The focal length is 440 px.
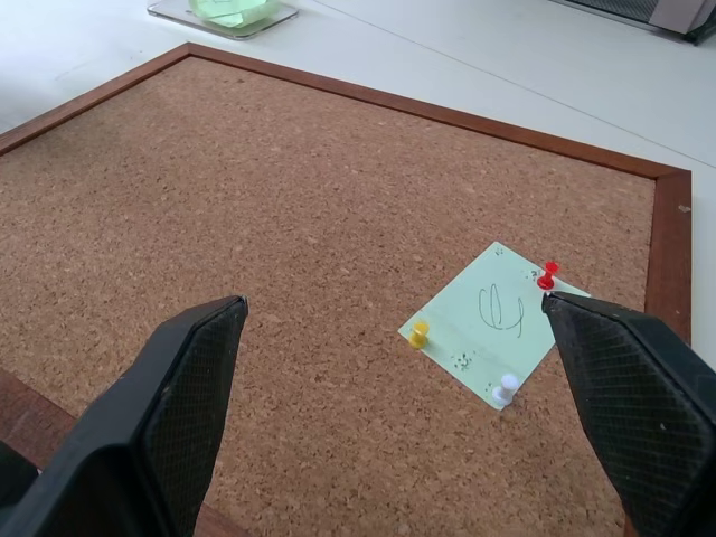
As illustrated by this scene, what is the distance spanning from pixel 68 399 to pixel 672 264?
26.9cm

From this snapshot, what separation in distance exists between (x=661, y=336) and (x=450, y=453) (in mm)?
97

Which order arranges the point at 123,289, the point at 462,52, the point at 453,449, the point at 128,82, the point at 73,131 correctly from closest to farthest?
the point at 453,449, the point at 123,289, the point at 73,131, the point at 128,82, the point at 462,52

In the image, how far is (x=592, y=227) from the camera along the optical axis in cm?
23.0

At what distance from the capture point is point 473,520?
0.454ft

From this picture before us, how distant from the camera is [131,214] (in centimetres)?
22.9

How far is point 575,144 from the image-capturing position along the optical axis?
0.278m

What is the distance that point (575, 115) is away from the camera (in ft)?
1.090

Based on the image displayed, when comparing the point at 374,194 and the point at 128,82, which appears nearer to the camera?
the point at 374,194

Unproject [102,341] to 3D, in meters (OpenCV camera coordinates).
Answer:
(-0.102, 0.030, 0.178)

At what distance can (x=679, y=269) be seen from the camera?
0.208 metres

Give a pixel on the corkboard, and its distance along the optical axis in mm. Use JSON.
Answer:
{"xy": [314, 225], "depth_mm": 226}

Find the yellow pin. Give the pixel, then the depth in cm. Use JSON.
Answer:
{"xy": [417, 332], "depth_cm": 17.5}

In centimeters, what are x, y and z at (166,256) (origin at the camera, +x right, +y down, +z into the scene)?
(-8.9, -0.6, 21.0)

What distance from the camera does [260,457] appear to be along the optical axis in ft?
0.491

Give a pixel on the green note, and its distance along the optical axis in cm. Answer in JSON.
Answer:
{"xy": [493, 323], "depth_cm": 18.8}

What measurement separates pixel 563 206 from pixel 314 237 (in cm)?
13.7

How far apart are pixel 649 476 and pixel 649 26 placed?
54.6 cm

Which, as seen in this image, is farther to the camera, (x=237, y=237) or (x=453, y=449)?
(x=237, y=237)

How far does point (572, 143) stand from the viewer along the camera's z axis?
279 millimetres
